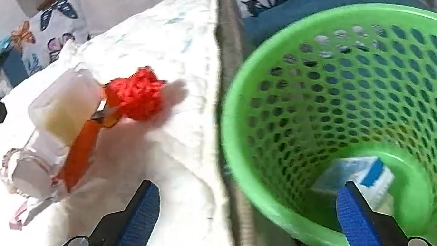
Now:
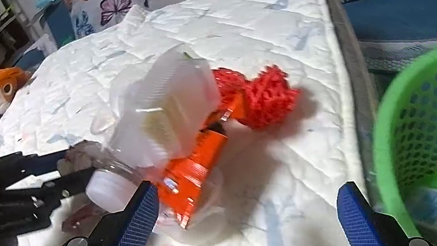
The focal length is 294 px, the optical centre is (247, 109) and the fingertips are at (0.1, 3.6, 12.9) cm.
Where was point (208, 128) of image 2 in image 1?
[96, 123]
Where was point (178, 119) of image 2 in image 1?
[66, 117]
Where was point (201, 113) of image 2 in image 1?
[87, 112]
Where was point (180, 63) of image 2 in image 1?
[71, 75]
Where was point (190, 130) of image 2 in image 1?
[77, 125]
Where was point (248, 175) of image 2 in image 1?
[130, 155]
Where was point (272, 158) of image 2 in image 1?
[149, 140]
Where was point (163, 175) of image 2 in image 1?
[65, 164]
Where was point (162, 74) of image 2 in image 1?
[56, 85]
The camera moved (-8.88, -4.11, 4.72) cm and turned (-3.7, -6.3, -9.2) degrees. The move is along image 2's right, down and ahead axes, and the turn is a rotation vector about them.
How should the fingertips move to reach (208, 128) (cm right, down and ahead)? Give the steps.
Same point in image 1: (96, 123)
Lens distortion: too large to triangulate
Estimated depth ≈ 20.6 cm
Right of the camera = (x − centre x) × depth / focal length = (208 − 247) × 20.6 / 294 = -2.7 cm
Down from the camera = (y − centre y) × depth / focal length = (128 − 109) × 20.6 / 294 = 1.3 cm
Offset = (right, down, depth) − fingertips = (-2.7, 1.3, 20.6) − (0.1, 3.6, 12.9) = (-2.8, -2.3, 7.7) cm
Would the fingertips close on that exact spot? no
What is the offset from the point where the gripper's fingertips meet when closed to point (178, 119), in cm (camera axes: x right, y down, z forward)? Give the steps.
Same point in image 1: (66, 117)
Lens distortion: too large to triangulate
Estimated depth ≈ 19.0 cm
Right of the camera ≈ -4.6 cm
Down from the camera ≈ 0.7 cm
Offset = (right, down, depth) − fingertips = (-4.6, 0.7, 19.0) − (0.1, 3.6, 12.9) = (-4.7, -2.9, 6.1) cm
Would the fingertips close on that exact spot? no
